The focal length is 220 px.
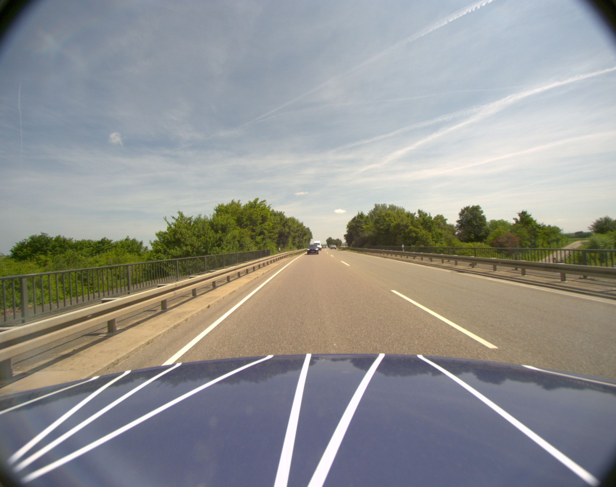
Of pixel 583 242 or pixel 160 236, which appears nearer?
pixel 160 236

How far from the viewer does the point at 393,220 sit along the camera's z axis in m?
33.0

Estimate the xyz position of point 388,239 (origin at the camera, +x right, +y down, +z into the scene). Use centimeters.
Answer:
(1255, -98, 3410)

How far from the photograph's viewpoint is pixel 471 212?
5999 cm

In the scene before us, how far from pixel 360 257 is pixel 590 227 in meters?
108

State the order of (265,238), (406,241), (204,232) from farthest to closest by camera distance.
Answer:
1. (265,238)
2. (406,241)
3. (204,232)

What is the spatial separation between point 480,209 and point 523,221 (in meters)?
9.52

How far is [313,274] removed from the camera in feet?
38.7

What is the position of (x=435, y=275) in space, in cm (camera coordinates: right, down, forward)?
(614, 144, 1055)

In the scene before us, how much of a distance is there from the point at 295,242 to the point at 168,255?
35.0m

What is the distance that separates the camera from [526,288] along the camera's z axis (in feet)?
24.5

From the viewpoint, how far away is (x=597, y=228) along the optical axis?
74367mm

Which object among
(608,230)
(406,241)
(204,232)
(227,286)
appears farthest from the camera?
(608,230)

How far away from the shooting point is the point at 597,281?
6013mm

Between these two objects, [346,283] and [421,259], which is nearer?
[346,283]

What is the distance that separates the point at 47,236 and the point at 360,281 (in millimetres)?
37299

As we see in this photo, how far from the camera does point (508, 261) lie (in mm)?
10231

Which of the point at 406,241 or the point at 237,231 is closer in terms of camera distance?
the point at 237,231

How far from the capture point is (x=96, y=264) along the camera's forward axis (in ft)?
84.4

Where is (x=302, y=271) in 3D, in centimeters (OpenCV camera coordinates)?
(-41, 158, 1343)

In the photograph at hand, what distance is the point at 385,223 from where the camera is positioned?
33.6 meters

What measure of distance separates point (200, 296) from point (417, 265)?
13.7 metres

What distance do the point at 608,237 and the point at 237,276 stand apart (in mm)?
98002
